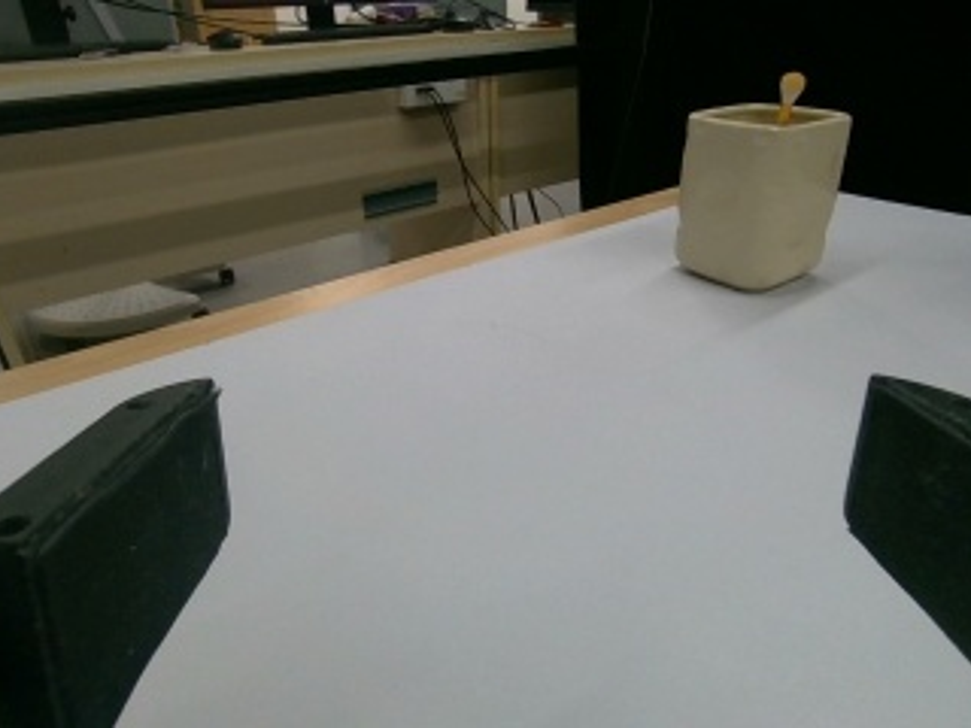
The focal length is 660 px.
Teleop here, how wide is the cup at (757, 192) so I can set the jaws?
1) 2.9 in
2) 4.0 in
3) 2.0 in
2
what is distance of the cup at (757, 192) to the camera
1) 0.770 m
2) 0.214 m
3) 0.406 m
3
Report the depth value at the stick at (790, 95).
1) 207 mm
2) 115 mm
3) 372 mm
3
